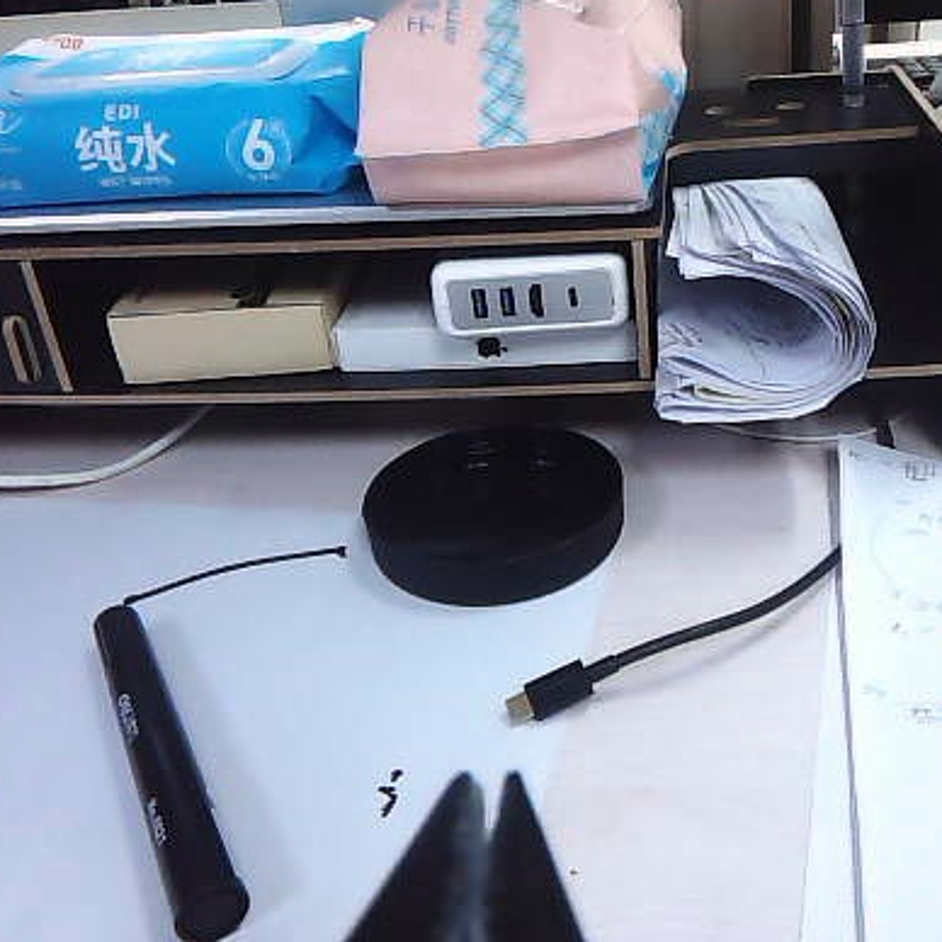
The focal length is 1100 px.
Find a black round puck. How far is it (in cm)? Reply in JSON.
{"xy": [489, 511], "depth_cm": 42.0}
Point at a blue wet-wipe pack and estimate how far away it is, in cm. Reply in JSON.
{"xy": [125, 117], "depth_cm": 42.2}
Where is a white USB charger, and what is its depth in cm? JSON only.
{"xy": [532, 294], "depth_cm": 43.2}
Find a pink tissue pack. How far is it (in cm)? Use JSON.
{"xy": [528, 71], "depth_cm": 40.5}
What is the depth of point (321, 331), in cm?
45.6
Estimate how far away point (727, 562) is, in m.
0.401
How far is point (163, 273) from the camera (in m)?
0.476
